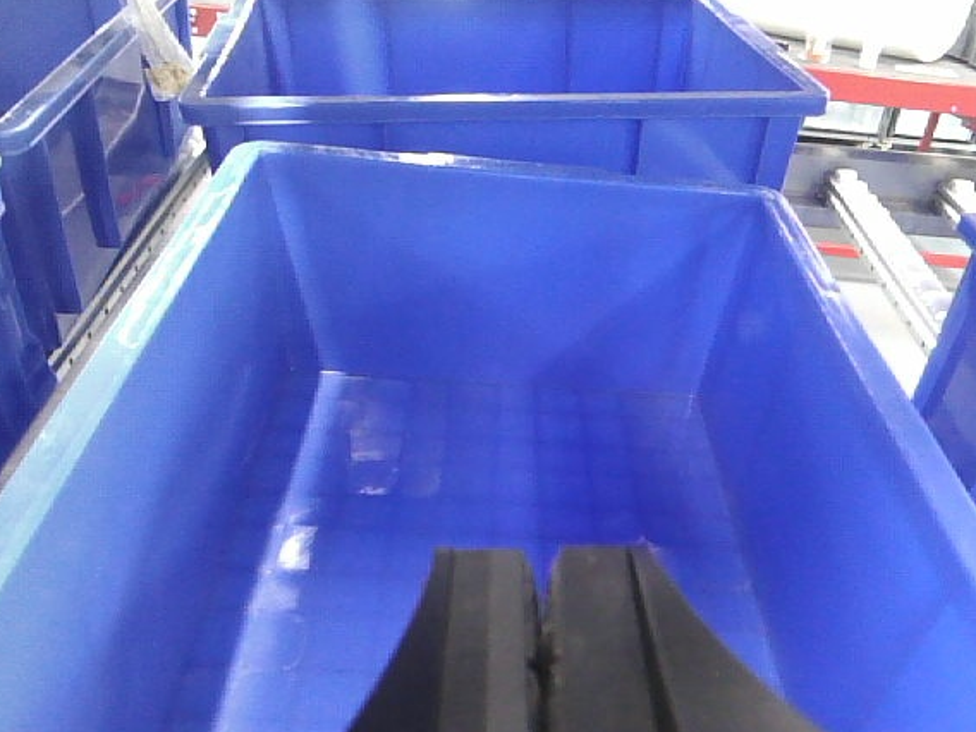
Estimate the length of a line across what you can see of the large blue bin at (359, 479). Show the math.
True size ≈ 35.1 cm
Opposite edges: (11, 479), (956, 479)
Size in pixels = 956 − 11 = 945 px
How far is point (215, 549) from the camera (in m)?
0.467
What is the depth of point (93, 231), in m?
0.694
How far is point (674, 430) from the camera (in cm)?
61.6
